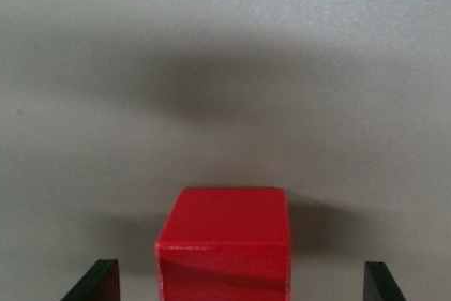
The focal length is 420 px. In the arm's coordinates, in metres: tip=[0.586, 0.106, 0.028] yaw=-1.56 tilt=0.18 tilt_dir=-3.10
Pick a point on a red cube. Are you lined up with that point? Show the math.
Red cube: pixel (224, 271)
Spot straight below the gripper: (242, 270)
Offset right in the picture: about -0.005 m
Offset up in the picture: about 0.011 m
Picture right, in the arm's axes = (cos(yaw), sin(yaw)) = (cos(-1.56), sin(-1.56)) = (0.011, -1.000)
Picture up, in the arm's axes = (-sin(yaw), cos(yaw)) = (1.000, 0.011)
Move = offset right * picture right + offset up * picture up = -0.005 * (0.011, -1.000) + 0.011 * (1.000, 0.011) = (0.011, 0.005) m
New position = tip + move = (0.586, 0.106) + (0.011, 0.005) = (0.597, 0.111) m
Distance to move = sqrt(0.011^2 + 0.005^2) = 0.012 m
Lined up (within 0.02 m)? 0.012 < 0.02, so yes
